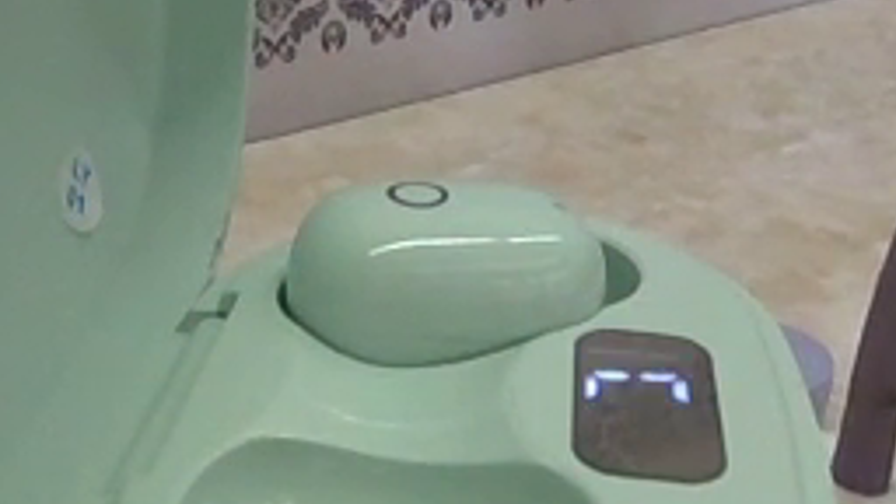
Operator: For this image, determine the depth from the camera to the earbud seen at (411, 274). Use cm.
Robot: In this image, the depth of the earbud seen at (411, 274) is roughly 9.2 centimetres.
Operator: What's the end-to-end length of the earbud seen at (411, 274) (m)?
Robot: The true length of the earbud seen at (411, 274), not its pixel size, is 0.022 metres.
